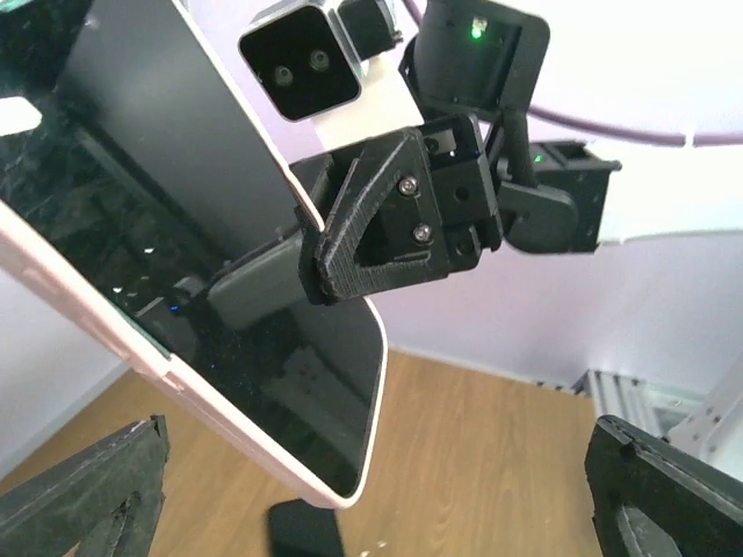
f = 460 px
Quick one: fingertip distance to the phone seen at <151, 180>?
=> The fingertips are 72 millimeters from the phone seen at <151, 180>.
